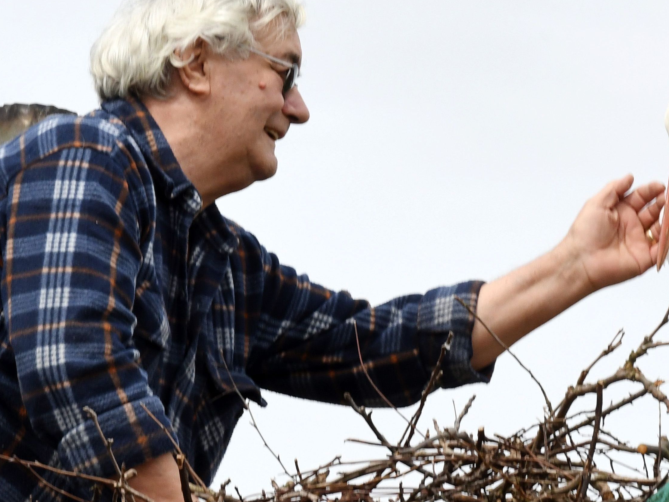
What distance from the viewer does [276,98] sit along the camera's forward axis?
5401mm

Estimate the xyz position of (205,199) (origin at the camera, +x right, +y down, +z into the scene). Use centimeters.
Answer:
(-26, -10, 535)

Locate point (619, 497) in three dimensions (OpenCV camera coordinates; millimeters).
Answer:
(420, 363, 3964)

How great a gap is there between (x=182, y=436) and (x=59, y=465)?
2.62 ft

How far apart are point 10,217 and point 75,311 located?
10.7 inches

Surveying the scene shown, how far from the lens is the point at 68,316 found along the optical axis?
4.13 meters

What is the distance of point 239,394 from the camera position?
4.88 m

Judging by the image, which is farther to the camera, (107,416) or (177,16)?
(177,16)

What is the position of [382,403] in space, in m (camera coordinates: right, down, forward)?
(0.11, 0.34, 6.03)

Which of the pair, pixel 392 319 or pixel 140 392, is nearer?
pixel 140 392

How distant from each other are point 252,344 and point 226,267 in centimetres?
51

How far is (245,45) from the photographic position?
5.36m

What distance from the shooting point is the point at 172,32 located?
5.32 meters

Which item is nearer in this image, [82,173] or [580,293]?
[82,173]

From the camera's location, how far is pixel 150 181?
4699 millimetres

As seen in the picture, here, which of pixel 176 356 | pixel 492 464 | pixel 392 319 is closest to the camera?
pixel 492 464

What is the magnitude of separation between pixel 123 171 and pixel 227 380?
2.77ft

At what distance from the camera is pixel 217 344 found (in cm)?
530

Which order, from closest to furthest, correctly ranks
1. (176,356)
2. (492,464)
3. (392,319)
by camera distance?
(492,464)
(176,356)
(392,319)

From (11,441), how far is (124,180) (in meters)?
0.47

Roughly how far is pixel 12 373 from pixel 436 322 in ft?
5.47

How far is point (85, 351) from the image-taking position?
4111mm

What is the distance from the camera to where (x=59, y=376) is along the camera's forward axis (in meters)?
4.09
